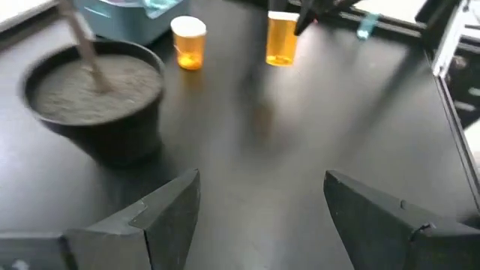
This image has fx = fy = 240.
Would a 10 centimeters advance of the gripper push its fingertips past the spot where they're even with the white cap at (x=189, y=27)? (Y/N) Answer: N
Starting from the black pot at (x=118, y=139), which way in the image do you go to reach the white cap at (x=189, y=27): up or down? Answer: up
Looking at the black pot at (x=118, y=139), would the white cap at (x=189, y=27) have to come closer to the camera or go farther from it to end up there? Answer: closer
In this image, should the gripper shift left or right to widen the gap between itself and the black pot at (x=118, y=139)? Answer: right
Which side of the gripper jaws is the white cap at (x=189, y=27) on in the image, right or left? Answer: left
